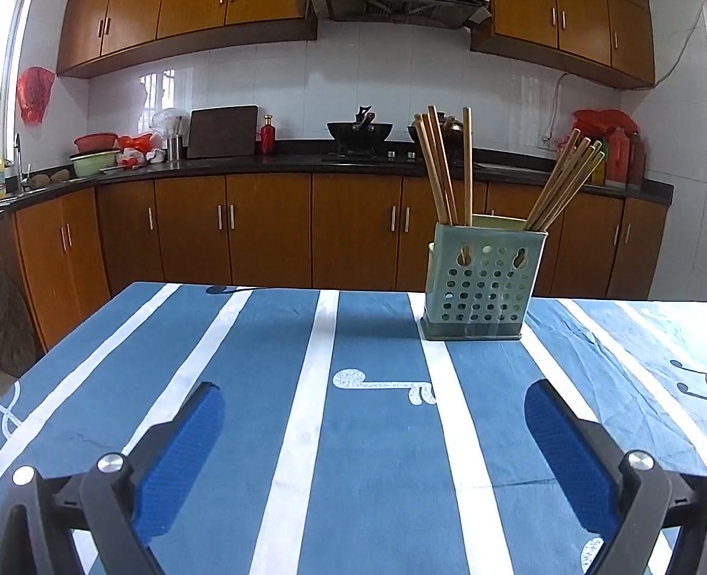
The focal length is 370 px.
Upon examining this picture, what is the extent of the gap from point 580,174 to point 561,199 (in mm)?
38

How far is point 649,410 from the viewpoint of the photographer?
0.28m

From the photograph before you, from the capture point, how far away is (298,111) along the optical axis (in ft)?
6.24

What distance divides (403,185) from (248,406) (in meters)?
1.33

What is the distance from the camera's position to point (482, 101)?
1.84 m

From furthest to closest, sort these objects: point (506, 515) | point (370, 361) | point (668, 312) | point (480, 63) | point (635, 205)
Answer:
point (480, 63)
point (635, 205)
point (668, 312)
point (370, 361)
point (506, 515)

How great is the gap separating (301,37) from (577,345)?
2027mm

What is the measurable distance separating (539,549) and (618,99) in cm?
272.3

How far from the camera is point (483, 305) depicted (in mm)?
418

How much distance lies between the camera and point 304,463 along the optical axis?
255 mm

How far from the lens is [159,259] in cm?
162.8

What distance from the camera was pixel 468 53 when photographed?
5.707ft

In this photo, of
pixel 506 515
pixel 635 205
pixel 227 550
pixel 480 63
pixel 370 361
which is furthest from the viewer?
pixel 480 63

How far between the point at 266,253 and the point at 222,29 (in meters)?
1.19

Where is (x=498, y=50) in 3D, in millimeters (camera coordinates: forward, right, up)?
(1640, 809, 1356)

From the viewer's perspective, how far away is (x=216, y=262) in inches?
64.20

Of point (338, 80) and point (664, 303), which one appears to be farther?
point (338, 80)

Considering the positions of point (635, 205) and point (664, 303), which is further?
point (635, 205)

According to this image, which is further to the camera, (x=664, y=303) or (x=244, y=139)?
(x=244, y=139)

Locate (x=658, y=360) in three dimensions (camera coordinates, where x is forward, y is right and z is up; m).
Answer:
(0.366, 0.418, -0.104)

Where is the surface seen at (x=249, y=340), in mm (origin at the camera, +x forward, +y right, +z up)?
(421, -125, -62)

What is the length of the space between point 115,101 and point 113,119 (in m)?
0.13

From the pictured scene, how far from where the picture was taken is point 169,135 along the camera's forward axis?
1.86 m
